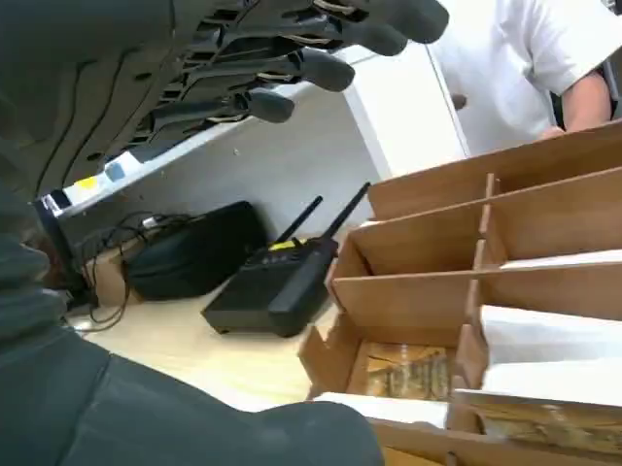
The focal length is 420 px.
### What is the distance between the camera and point (318, 189)?
69.9 cm

### Point (461, 212) and point (175, 281): which is further from the camera?
point (175, 281)

### Give the depth of point (397, 335) relative to the camera.
26.6 cm

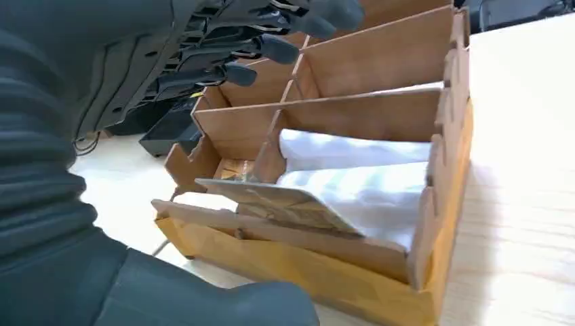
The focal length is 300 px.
### What is the distance between the camera and point (289, 246)?
15.3 cm

### Point (438, 247) and point (390, 34): which is further from the camera?
point (390, 34)

### Give the depth of point (445, 240) relative to the camera.
14.0 cm

